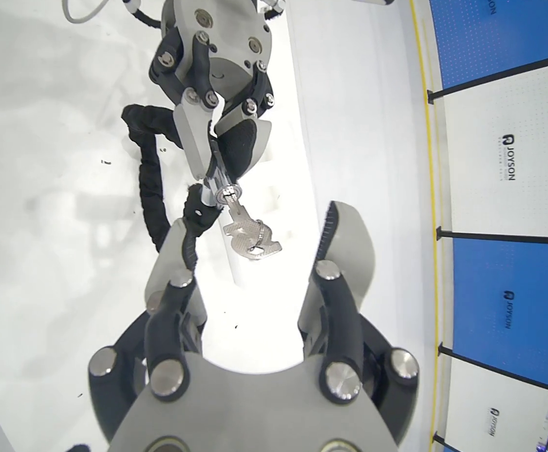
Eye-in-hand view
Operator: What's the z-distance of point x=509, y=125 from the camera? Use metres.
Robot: 2.117 m.
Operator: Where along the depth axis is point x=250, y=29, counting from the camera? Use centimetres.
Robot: 15.9 cm.
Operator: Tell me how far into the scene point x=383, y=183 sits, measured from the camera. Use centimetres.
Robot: 186.7 cm.
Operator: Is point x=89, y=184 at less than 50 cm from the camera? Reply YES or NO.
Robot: YES.
